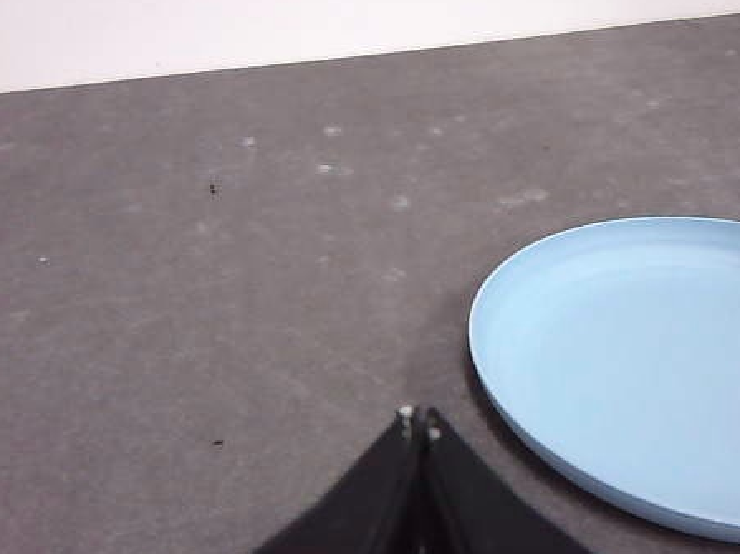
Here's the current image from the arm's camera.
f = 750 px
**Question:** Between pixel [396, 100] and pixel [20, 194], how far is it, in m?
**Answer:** Roughly 0.300 m in a straight line.

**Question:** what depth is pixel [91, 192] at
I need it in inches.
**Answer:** Close to 20.3 in.

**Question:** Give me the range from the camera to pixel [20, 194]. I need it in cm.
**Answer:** The camera is 52.0 cm from pixel [20, 194].

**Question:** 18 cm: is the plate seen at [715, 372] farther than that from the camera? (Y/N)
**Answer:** Y

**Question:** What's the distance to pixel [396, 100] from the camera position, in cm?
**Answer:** Looks like 64.5 cm.

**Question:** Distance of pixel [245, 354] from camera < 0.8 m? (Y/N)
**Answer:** Y

